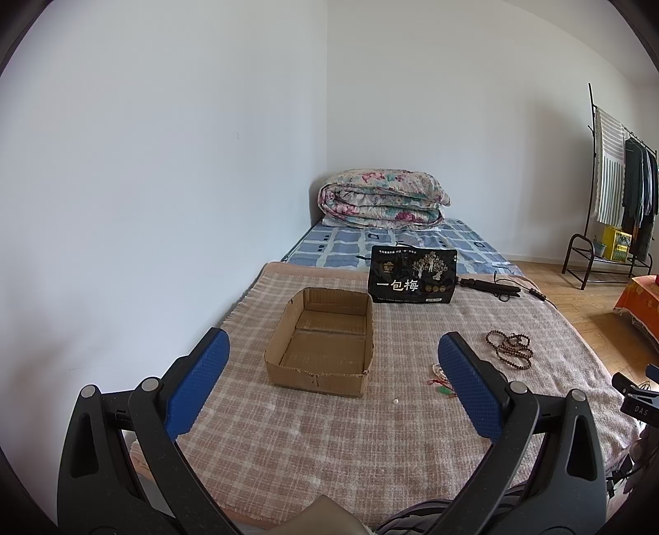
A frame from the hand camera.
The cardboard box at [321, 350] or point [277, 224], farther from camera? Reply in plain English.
Point [277, 224] is farther.
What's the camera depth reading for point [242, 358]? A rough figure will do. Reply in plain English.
0.45 m from the camera.
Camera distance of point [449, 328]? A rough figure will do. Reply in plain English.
0.54 m or so.
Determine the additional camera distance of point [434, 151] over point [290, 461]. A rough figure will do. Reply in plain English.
Around 1.37 m, I think.
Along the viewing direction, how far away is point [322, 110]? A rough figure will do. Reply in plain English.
It's 1.49 m away.
